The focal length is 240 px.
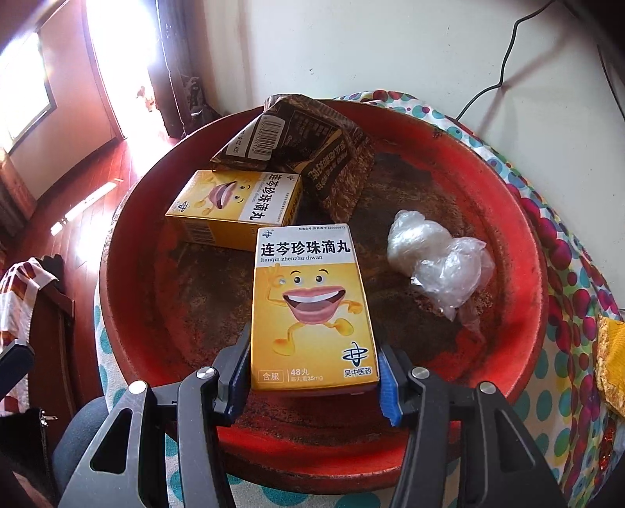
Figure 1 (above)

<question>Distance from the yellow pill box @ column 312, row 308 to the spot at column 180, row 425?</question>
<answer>7.1 cm</answer>
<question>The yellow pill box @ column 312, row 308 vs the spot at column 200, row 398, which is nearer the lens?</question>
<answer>the spot at column 200, row 398</answer>
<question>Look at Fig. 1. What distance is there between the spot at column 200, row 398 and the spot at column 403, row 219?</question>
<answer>13.2 cm</answer>
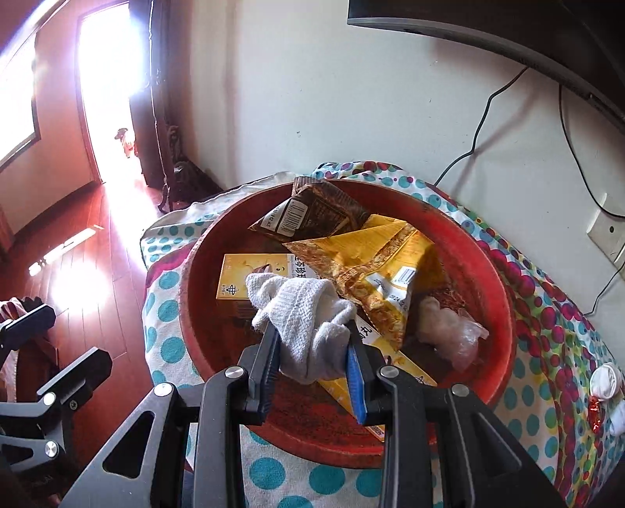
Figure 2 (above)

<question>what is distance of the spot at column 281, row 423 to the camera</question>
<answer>14.2 cm</answer>
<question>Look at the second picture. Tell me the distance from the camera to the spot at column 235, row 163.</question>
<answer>108.1 cm</answer>
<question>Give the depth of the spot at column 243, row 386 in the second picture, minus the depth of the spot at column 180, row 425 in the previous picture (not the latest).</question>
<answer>2.5 cm</answer>
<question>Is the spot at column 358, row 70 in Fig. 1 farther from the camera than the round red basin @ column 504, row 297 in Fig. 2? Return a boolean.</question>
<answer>true</answer>
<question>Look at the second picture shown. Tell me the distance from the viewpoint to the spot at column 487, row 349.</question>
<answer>18.2 cm</answer>
